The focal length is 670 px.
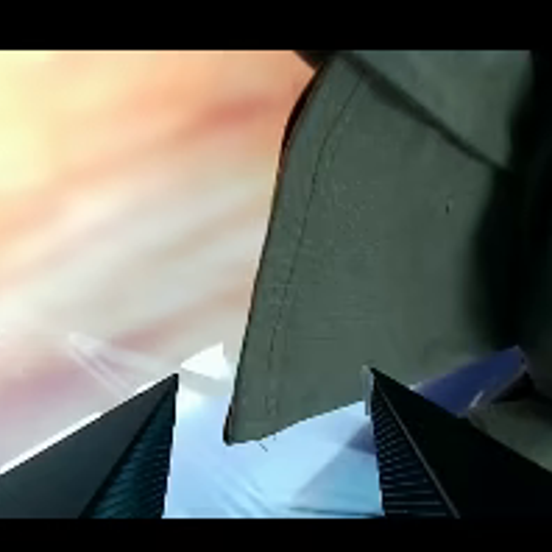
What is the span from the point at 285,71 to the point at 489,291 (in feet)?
0.53

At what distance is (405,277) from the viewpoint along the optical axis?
0.26 meters

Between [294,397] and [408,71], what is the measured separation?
118mm

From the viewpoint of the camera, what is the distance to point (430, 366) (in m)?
0.30

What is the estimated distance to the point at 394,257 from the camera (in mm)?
251

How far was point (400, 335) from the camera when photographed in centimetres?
27.3

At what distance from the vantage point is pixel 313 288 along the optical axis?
0.744ft

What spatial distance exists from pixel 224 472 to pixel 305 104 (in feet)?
0.43

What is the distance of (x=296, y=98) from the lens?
0.647 ft

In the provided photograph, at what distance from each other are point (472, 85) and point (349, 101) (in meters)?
0.06

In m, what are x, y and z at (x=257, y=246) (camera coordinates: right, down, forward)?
(-0.006, -0.009, 0.208)

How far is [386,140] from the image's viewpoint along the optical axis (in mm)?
224

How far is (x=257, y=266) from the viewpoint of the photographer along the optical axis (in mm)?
211

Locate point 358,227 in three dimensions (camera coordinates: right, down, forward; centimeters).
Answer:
(2.8, -1.7, 23.1)

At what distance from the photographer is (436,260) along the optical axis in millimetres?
270

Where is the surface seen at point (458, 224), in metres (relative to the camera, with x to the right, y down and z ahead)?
(0.074, -0.021, 0.271)

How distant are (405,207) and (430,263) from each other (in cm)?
3.4
